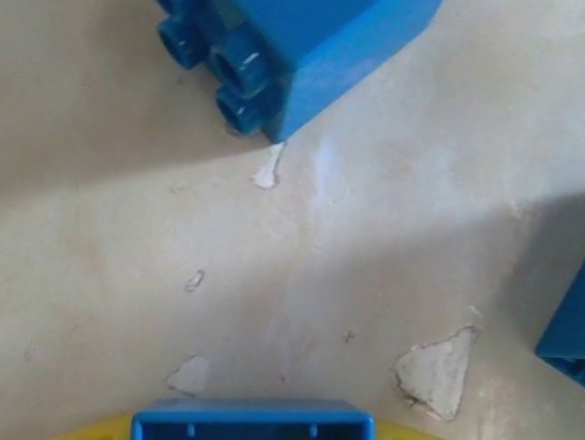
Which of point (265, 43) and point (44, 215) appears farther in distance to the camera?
point (44, 215)

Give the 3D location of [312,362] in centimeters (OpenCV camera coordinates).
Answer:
(0.3, 2.5, 10.0)

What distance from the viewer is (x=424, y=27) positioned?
0.368ft

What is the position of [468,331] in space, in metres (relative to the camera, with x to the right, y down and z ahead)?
(0.031, 0.020, 0.104)

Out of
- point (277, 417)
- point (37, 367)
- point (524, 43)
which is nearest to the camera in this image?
point (277, 417)

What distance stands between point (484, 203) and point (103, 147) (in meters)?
0.071

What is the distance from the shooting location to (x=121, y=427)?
83 mm

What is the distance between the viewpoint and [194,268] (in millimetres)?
101

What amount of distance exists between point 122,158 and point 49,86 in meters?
0.020

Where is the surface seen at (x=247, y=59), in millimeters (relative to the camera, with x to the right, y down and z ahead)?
(-6, -22, 81)

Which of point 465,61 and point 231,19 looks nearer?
point 231,19

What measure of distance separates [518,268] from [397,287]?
22 millimetres

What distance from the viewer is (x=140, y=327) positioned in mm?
98

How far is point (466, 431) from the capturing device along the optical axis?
0.329 feet

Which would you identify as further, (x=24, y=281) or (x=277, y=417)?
(x=24, y=281)

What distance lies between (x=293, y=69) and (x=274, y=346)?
0.047 meters

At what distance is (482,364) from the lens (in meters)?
0.103

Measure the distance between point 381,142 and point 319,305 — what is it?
1.28 inches

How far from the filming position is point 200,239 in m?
0.103

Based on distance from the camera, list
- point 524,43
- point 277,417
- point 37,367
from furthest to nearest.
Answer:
1. point 524,43
2. point 37,367
3. point 277,417

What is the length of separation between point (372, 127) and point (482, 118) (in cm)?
2.1

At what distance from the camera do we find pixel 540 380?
10.3 cm

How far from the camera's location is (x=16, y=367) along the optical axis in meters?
0.095
